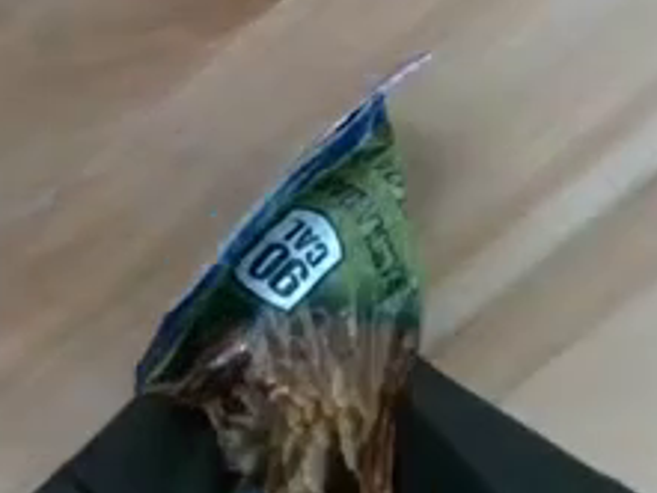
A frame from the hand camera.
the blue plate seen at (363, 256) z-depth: not found
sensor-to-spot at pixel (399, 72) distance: 10.7 centimetres
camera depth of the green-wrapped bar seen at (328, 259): 9.2 centimetres
